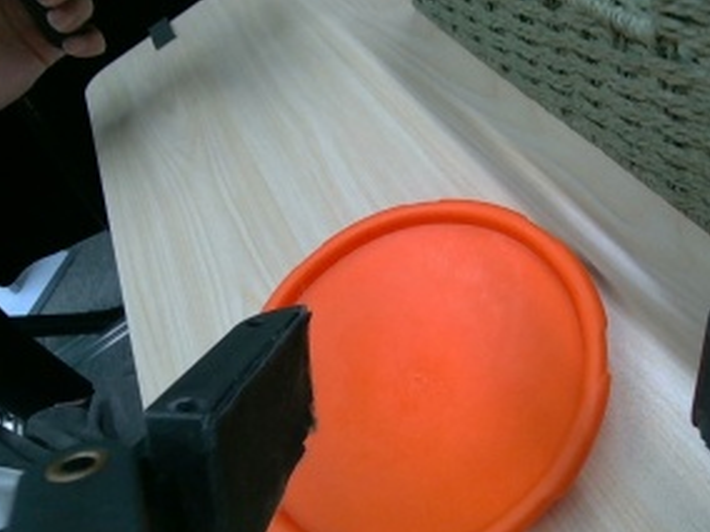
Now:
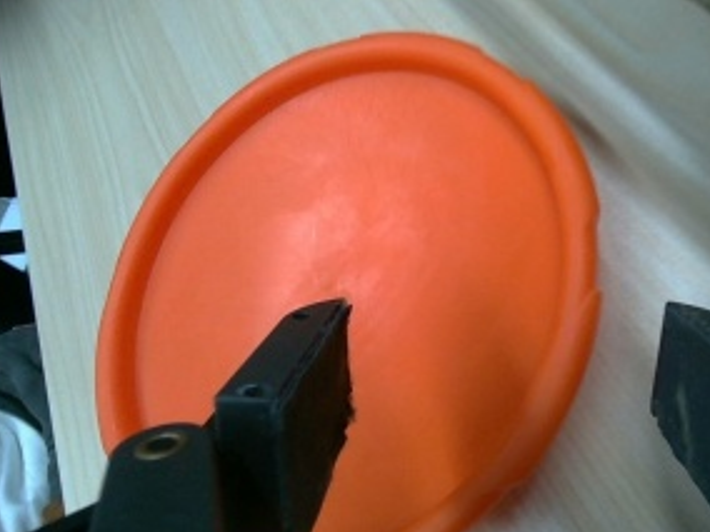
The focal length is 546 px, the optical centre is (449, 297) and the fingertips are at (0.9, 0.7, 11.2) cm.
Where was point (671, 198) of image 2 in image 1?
[651, 320]
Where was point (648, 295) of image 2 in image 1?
[641, 383]
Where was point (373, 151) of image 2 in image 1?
[443, 276]
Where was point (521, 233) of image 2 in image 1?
[554, 336]
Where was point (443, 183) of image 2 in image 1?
[496, 301]
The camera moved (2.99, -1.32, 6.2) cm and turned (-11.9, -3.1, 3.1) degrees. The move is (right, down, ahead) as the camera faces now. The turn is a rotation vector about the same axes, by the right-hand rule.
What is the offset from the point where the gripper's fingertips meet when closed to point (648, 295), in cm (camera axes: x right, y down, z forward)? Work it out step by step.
In image 1: (641, 383)
Lens distortion: small
Corrected for the turn = (641, 383) rotated by (11.9, 3.1, -3.1) degrees = (674, 258)
Disparity in y = 258 - 295 = -37 px
Pixels from centre = 258 - 297 = -39 px
Depth = (focal length × move down - pixels from centre × move ahead) / disparity = (546 × (-1.32) - (-39) × 6.2) / (-37) = (-720.72 - (-241.8)) / (-37) = -478.92 / (-37) = 12.9 cm
Right of the camera = (x - centre x) × depth / focal length = (648 - 449) × 12.9 / 546 = 4.7 cm
Down from the camera = (y - centre y) × depth / focal length = (295 - 297) × 12.9 / 546 = 0.0 cm
Offset = (right, down, depth) - fingertips = (4.7, 0.0, 12.9) - (0.9, 0.7, 11.2) = (3.8, -0.7, 1.7) cm
If I closed now, would that point be between the fingertips? no
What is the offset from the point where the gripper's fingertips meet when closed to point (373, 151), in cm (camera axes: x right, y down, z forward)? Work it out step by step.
In image 1: (443, 276)
Lens distortion: small
Corrected for the turn = (443, 276) rotated by (11.9, 3.1, -3.1) degrees = (469, 159)
Disparity in x = 469 - 373 = 96 px
Pixels from centre = 469 - 449 = 20 px
Depth = (focal length × move right - pixels from centre × move ahead) / disparity = (546 × 2.99 - 20 × 6.2) / 96 = (1632.54 - 124) / 96 = 1508.54 / 96 = 15.7 cm
Right of the camera = (x - centre x) × depth / focal length = (373 - 449) × 15.7 / 546 = -2.2 cm
Down from the camera = (y - centre y) × depth / focal length = (151 - 297) × 15.7 / 546 = -4.2 cm
Offset = (right, down, depth) - fingertips = (-2.2, -4.2, 15.7) - (0.9, 0.7, 11.2) = (-3.1, -4.9, 4.5) cm
If I closed now, would that point be between the fingertips? no
